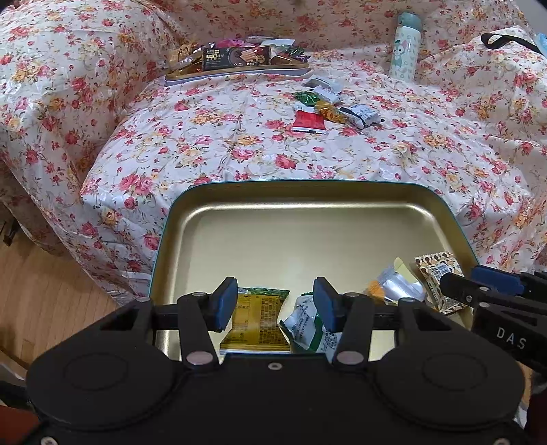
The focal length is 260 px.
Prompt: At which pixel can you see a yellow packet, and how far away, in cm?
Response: [259, 322], 17.9 cm

